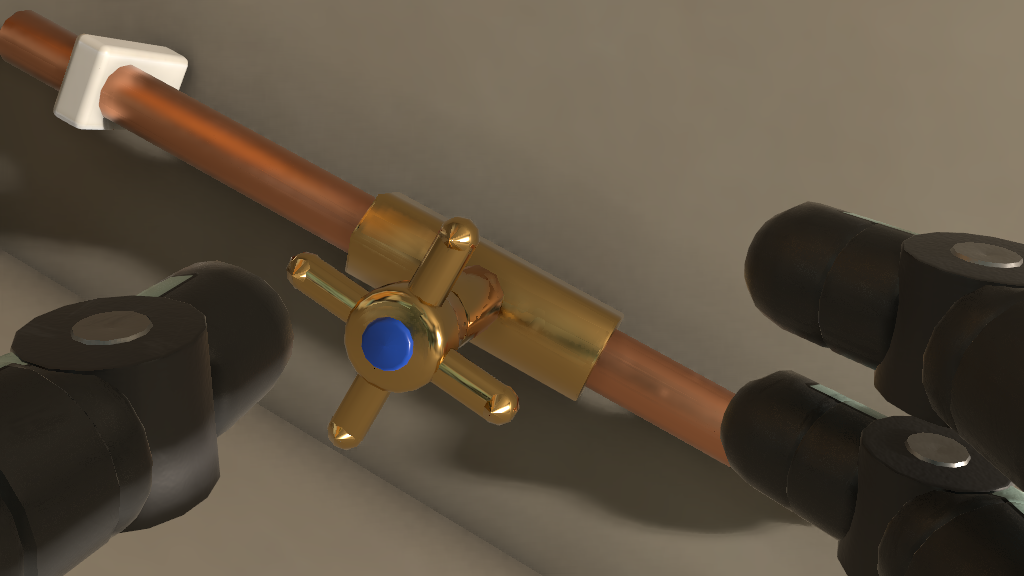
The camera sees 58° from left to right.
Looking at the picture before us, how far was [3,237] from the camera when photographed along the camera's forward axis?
40.2cm

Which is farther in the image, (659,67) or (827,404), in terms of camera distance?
(659,67)

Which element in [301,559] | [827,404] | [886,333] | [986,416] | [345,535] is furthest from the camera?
[345,535]

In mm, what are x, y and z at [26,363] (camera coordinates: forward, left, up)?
(113, 60, -9)

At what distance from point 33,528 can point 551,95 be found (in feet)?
0.849

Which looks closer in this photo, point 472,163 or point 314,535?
point 314,535

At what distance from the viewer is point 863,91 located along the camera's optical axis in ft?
0.995

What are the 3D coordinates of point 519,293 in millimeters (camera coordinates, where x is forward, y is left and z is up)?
(294, -2, -2)

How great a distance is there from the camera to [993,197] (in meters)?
0.298

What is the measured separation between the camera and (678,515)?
0.342 meters

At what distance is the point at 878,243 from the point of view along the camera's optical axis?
131 millimetres

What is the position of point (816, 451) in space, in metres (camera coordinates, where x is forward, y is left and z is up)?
(0.142, -0.047, -0.025)

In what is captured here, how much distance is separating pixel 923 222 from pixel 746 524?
0.123 meters

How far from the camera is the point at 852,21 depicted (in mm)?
301

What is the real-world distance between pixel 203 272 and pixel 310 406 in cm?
23.9

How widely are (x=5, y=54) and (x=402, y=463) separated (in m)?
0.212

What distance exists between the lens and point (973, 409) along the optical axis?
10.8cm

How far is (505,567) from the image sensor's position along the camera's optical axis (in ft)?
1.158

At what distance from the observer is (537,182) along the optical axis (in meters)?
0.336

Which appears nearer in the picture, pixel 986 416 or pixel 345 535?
pixel 986 416

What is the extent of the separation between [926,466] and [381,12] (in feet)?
0.885

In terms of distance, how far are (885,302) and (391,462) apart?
0.272 m

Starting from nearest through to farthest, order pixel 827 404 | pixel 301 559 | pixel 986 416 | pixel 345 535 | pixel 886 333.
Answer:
pixel 986 416
pixel 886 333
pixel 827 404
pixel 301 559
pixel 345 535
